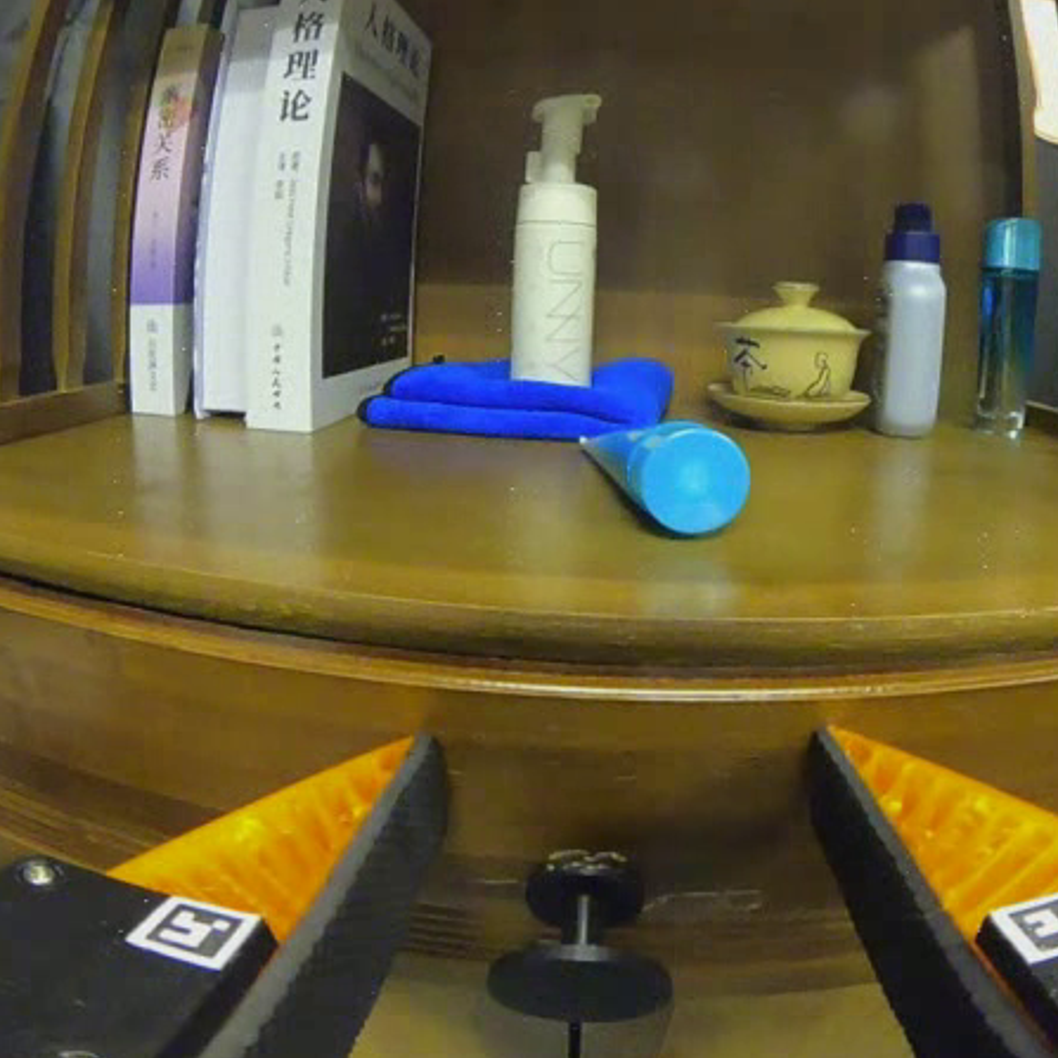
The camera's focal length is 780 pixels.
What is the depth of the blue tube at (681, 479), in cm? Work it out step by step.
Physical span: about 3.8 cm
Edges: (618, 491), (748, 467)
Span in pixels = sqrt((748 - 618)^2 + (491 - 467)^2) = 132 px
Distance from the camera = focal length * physical span / span in pixels = 780 * 3.8 / 132 = 22.5 cm
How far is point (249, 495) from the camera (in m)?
0.231
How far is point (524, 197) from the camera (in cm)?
38.8
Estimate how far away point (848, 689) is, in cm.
14.3
